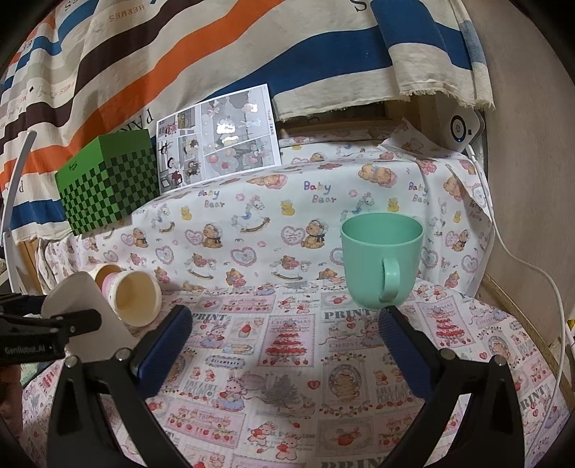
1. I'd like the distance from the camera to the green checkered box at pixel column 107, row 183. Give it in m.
Roughly 0.224 m from the viewpoint.
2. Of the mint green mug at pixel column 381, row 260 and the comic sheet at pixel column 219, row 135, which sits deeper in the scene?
The comic sheet is more distant.
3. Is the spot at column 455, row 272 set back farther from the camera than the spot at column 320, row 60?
Yep.
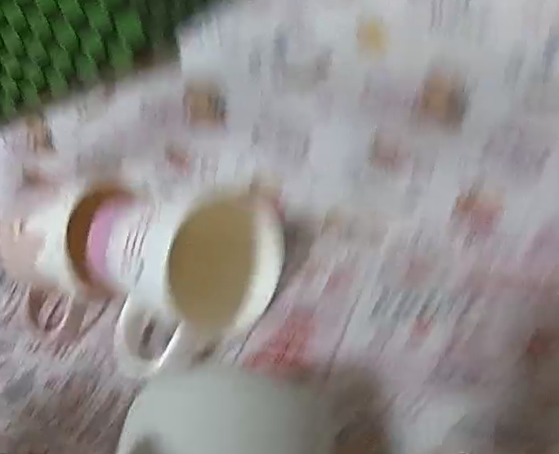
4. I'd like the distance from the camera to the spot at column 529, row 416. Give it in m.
Roughly 0.177 m from the viewpoint.
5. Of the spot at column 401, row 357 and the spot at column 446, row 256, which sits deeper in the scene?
The spot at column 446, row 256 is more distant.
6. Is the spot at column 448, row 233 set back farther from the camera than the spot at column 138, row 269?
Yep.
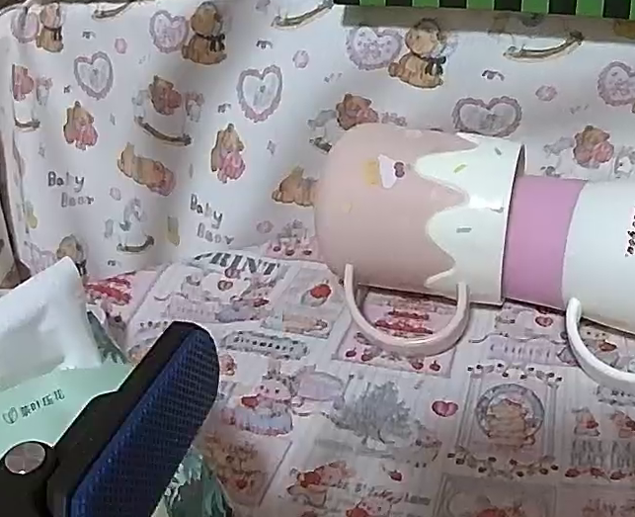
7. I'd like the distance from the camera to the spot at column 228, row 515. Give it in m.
Roughly 0.181 m from the viewpoint.
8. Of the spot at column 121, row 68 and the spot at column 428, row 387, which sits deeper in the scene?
The spot at column 121, row 68 is more distant.
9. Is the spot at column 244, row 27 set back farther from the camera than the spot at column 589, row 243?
Yep.
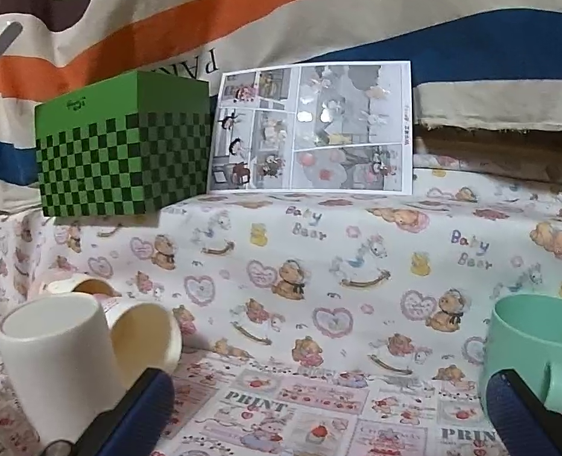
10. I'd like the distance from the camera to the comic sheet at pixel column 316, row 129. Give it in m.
Roughly 0.382 m from the viewpoint.
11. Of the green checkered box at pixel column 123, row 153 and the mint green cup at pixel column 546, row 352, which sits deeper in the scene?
The green checkered box is more distant.
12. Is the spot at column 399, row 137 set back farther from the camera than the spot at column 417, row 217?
Yep.
